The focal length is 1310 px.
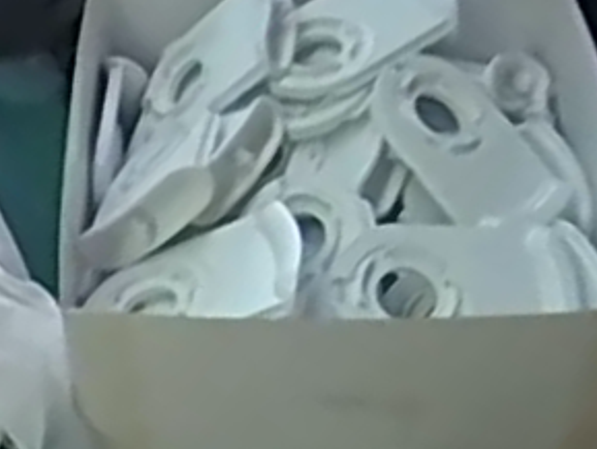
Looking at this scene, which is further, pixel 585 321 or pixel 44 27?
pixel 44 27

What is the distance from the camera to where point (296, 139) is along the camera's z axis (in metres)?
0.52

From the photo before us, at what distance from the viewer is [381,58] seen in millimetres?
528

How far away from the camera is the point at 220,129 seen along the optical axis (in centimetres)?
51.7

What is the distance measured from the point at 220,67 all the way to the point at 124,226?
9.8 centimetres

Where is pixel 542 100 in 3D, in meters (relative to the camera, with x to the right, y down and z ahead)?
(0.103, -0.052, 0.562)

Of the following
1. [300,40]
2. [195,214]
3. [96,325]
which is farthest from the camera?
[300,40]

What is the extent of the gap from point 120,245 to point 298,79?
0.340 feet

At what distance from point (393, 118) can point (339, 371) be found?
0.353 ft

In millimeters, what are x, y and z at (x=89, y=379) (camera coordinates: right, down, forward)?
(-71, 53, 442)

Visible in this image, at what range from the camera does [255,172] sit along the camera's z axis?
497 mm

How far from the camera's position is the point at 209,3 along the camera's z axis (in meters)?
0.56

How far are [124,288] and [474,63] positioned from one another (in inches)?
7.91

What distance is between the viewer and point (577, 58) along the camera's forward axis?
0.56 meters

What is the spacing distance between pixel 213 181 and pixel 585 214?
6.10 inches

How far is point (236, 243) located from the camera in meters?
0.47

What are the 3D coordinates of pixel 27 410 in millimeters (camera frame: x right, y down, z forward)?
(-90, 62, 432)

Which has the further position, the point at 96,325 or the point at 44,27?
the point at 44,27

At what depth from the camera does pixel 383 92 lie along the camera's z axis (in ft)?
1.69

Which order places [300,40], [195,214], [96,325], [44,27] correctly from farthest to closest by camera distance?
[44,27] > [300,40] > [195,214] > [96,325]

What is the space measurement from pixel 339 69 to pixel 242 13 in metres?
0.05

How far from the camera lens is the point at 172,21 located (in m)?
0.58

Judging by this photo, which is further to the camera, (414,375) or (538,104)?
(538,104)
